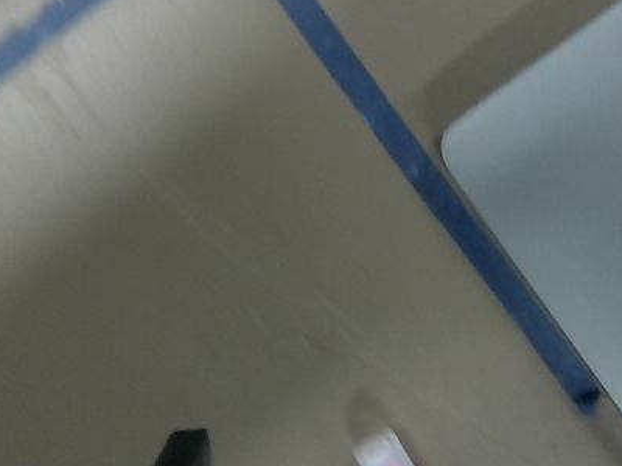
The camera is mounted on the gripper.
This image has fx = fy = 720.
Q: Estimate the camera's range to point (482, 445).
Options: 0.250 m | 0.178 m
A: 0.250 m
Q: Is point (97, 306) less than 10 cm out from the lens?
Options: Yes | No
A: No
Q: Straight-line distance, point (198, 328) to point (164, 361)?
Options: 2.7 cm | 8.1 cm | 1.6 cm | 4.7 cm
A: 1.6 cm
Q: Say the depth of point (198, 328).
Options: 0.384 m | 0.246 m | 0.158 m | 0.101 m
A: 0.246 m
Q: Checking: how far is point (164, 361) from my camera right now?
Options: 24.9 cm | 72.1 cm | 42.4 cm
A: 24.9 cm
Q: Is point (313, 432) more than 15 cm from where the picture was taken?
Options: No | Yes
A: Yes
